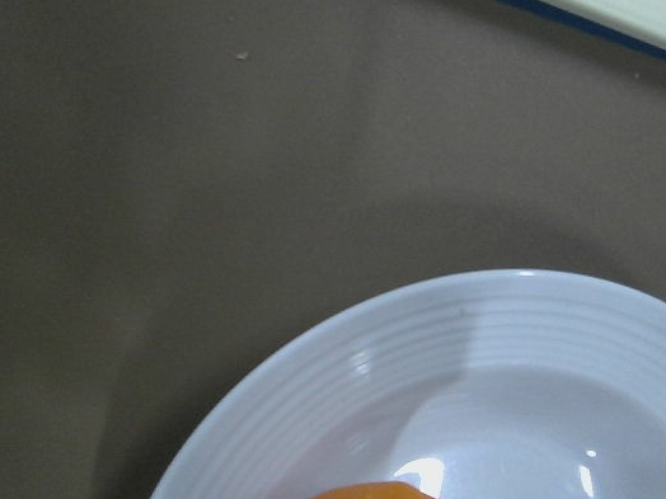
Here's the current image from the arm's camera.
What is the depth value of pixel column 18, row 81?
17.6 cm
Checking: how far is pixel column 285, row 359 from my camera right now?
15.8 cm
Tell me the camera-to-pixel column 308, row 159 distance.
19.0 cm
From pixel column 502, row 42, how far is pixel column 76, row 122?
13.8 cm
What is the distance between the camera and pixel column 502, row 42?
19.5 cm
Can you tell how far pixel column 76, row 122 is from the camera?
18.0 cm
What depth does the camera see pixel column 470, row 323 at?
16.6 cm
